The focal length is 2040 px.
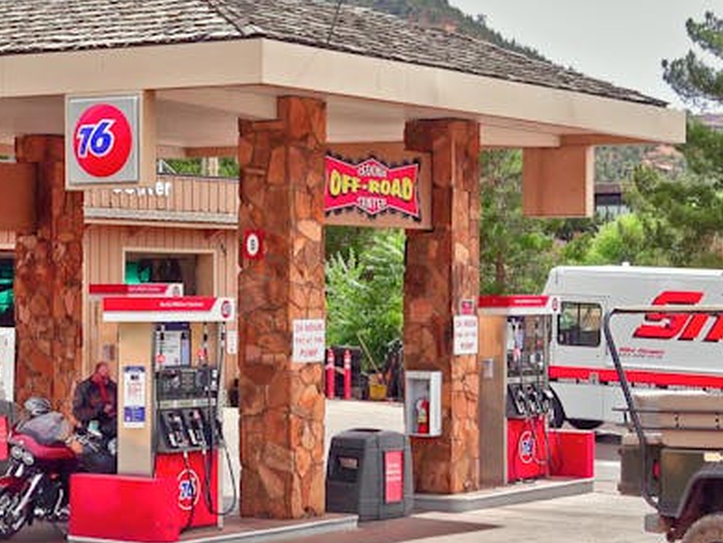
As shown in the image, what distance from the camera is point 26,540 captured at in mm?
19327

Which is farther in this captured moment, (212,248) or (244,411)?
(212,248)

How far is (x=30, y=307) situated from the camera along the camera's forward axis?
26.3m

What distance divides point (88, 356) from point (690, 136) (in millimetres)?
15276

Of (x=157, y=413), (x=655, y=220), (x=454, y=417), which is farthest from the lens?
(x=655, y=220)

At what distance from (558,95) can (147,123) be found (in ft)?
19.2

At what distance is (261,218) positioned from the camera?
796 inches

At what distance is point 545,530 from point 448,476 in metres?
2.19

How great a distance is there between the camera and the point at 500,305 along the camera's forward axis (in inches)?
938

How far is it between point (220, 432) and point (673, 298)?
1554 cm

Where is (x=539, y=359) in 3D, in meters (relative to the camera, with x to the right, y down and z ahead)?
(2.13, 1.06, 24.48)

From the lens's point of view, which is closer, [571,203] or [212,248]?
[571,203]

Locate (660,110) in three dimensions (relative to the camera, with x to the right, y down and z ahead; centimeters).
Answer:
(361, -194, 2493)

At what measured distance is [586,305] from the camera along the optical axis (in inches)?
1390

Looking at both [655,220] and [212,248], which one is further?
[655,220]

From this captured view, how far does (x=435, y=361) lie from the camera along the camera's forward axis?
22926mm

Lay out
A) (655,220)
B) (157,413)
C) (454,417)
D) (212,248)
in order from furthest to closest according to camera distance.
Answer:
(655,220), (212,248), (454,417), (157,413)

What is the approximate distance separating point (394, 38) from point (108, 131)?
15.1 feet

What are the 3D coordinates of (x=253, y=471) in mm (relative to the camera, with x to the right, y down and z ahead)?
(-1079, 2004, 20371)

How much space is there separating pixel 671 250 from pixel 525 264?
9.62 meters

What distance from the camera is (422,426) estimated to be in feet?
74.3

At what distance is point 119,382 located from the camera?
1847 centimetres

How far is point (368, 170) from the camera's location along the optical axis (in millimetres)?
21575
